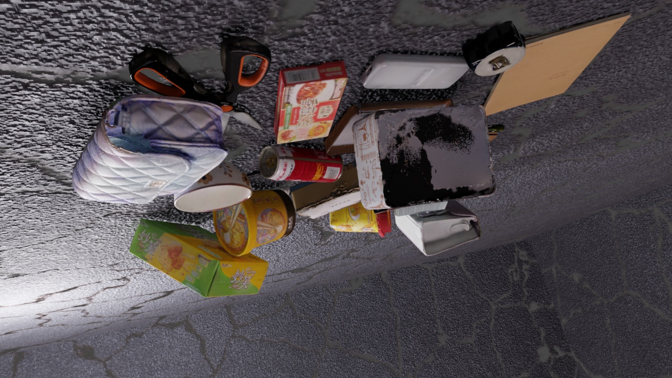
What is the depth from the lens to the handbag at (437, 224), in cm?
114.7
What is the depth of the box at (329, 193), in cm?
94.1
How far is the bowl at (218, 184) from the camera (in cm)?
71.6
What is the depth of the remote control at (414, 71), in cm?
59.4
